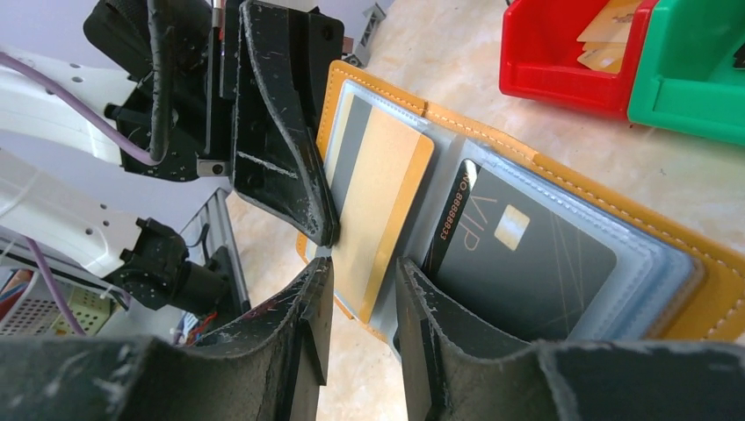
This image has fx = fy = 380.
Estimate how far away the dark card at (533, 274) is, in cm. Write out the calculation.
Physical size: about 5.0 cm
Edges: (442, 216), (585, 308)
Apparent size = sqrt((585 - 442)^2 + (308 - 216)^2) = 170 px
Distance from the camera = focal length * physical size / apparent size = 380 * 5.0 / 170 = 11.2 cm
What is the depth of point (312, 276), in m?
0.116
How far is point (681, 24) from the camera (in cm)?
22.0
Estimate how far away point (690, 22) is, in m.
0.223
